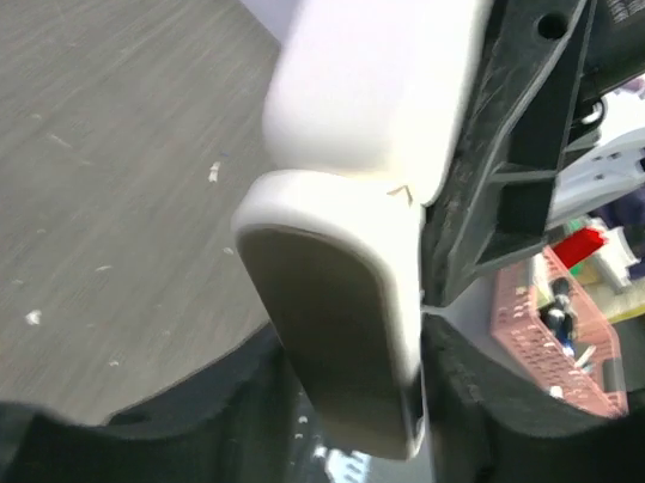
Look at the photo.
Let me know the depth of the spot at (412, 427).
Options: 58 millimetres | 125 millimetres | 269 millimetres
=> 125 millimetres
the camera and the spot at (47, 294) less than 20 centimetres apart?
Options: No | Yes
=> No
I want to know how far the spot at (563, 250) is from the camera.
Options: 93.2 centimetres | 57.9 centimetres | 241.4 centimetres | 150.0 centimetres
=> 93.2 centimetres
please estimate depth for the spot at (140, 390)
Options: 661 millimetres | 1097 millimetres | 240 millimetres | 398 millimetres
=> 398 millimetres
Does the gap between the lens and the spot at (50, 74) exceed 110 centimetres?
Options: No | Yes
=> No
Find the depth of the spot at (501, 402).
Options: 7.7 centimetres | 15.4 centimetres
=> 7.7 centimetres
